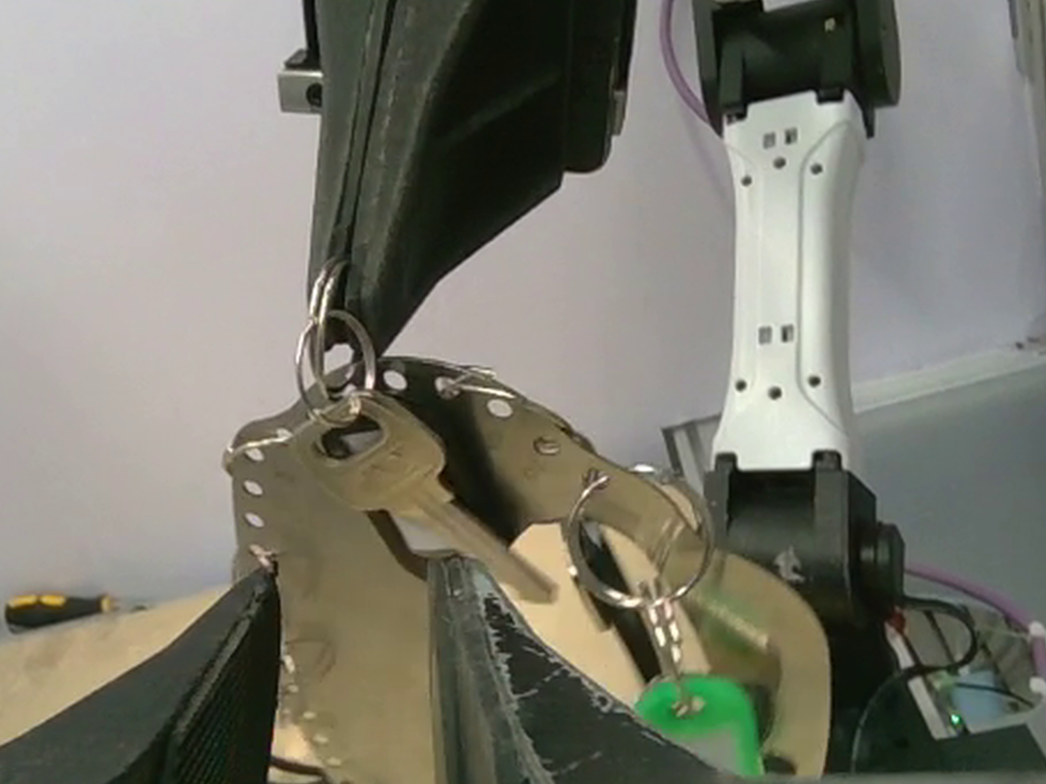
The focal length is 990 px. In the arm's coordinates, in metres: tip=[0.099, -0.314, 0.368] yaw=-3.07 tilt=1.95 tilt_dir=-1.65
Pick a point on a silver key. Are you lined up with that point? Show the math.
Silver key: pixel (380, 477)
Where the gripper would land if lowered vertically: below the picture
Error right in the picture: about 0.004 m
Error up in the picture: about 0.018 m
Picture right, in the arm's axes = (cos(yaw), sin(yaw)) = (cos(-3.07), sin(-3.07)) = (-0.997, -0.072)
Picture up, in the arm's axes = (-sin(yaw), cos(yaw)) = (0.072, -0.997)
Move = error right * picture right + error up * picture up = 0.004 * (-0.997, -0.072) + 0.018 * (0.072, -0.997) = (-0.003, -0.018) m
New position = tip + move = (0.099, -0.314) + (-0.003, -0.018) = (0.096, -0.332) m
Length of the move = sqrt((-0.003)^2 + (-0.018)^2) = 0.018 m
Lined up (within 0.02 m)? 0.018 < 0.02, so yes
